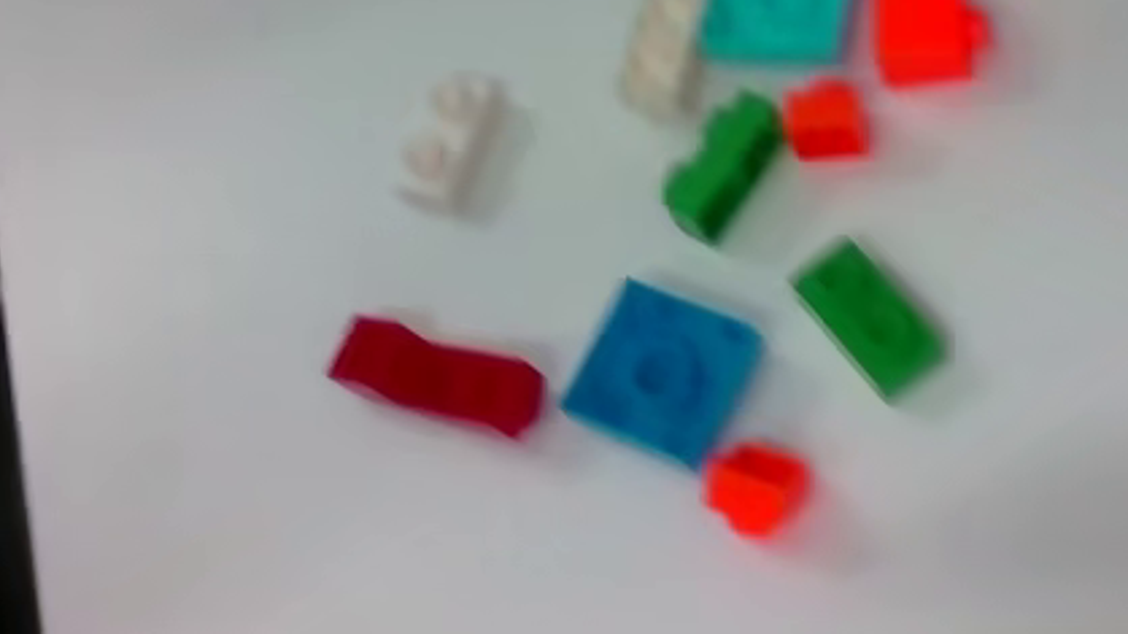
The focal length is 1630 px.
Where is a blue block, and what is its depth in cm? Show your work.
Pixel: (670, 362)
Edges: (596, 340), (736, 405)
Span in the image = √((736 - 596)² + (405 - 340)²) = 154 px
Real span ≈ 3.3 cm
Distance = focal length · real span / span in the image = 1630 · 3.3 / 154 = 34.9 cm
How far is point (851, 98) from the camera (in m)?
0.34
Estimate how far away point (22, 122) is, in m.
0.44
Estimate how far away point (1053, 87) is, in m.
0.34
